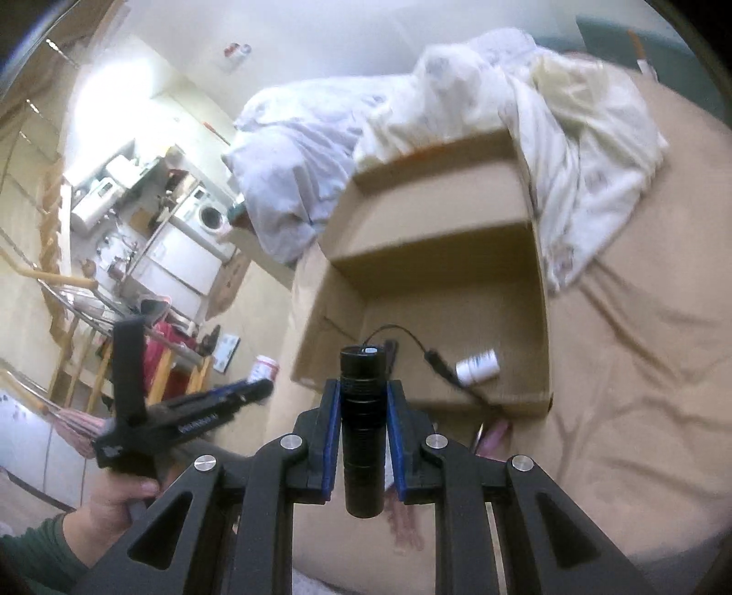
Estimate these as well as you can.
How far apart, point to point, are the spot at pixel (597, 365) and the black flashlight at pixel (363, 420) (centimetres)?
Just about 26.7cm.
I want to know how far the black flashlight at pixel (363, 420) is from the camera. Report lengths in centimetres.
It's roughly 10.8cm from the lens.
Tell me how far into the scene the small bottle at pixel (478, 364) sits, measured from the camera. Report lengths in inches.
I'd estimate 11.0in.
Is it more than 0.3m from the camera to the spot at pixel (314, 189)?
Yes
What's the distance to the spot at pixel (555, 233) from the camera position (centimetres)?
Around 29.7cm.
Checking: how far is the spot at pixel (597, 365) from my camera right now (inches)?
It's 8.5in away.
